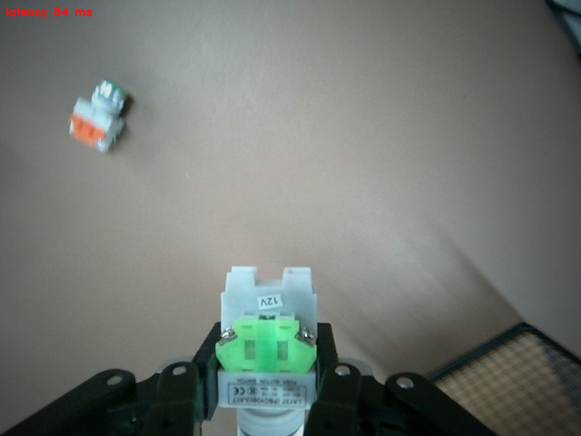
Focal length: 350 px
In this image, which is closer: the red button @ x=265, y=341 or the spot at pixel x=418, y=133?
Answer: red button @ x=265, y=341
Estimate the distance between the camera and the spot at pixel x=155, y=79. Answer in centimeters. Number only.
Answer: 36.0
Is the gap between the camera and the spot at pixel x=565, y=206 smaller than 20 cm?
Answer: No
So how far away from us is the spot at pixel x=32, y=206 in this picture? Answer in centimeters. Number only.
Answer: 38.2
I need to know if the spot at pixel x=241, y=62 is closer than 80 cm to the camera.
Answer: Yes
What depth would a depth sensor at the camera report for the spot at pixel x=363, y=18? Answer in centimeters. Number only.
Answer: 35.8
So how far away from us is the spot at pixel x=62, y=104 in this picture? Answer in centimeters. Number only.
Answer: 36.1
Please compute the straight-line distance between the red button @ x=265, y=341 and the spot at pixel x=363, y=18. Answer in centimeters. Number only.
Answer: 35.1
